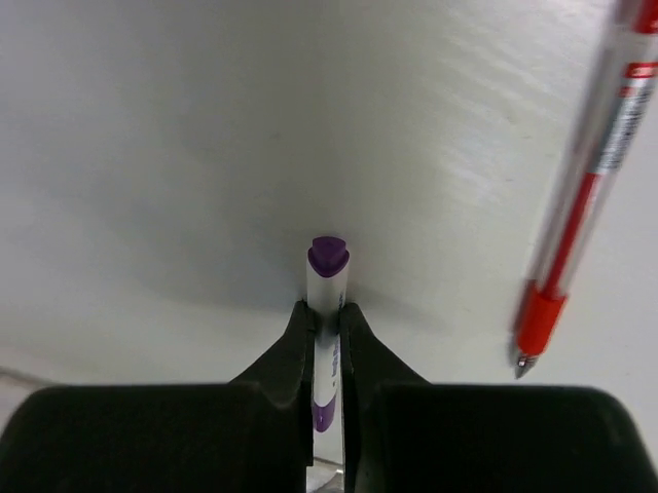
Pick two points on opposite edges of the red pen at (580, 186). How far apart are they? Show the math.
True size ≈ 1.3 cm
Edge pixels: (558, 179), (608, 195)
Size in the image = √((608 − 558)² + (195 − 179)²) = 52 px
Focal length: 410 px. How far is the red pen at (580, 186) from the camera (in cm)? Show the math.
Depth = focal length × true size ÷ size in the image = 410 × 1.3 ÷ 52 = 10.2 cm
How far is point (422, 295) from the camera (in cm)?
14.2
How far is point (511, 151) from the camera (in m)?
0.102
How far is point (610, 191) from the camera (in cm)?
10.7
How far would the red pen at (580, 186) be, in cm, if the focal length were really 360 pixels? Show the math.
Depth = focal length × true size ÷ size in the image = 360 × 1.3 ÷ 52 = 9.0 cm
